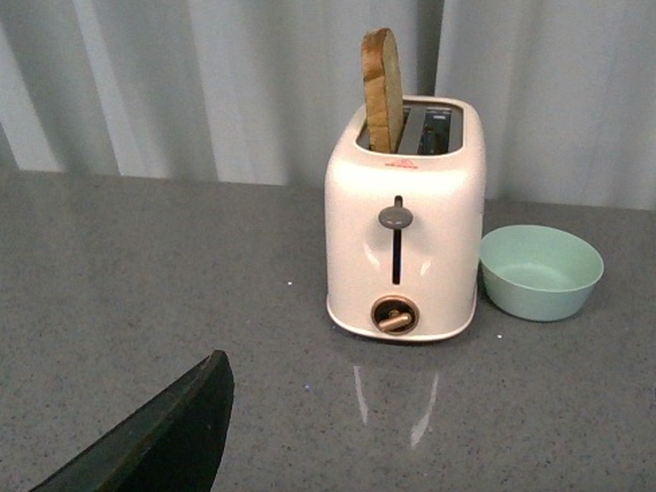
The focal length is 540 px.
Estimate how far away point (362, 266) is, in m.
0.421
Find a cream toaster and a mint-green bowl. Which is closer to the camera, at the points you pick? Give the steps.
Cream toaster: pixel (403, 209), depth ≈ 37.7 cm
Mint-green bowl: pixel (541, 270), depth ≈ 56.6 cm
Depths: 37.7 < 56.6
Closer to the camera: cream toaster
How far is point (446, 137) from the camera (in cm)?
48.5
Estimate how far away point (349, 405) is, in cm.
41.2
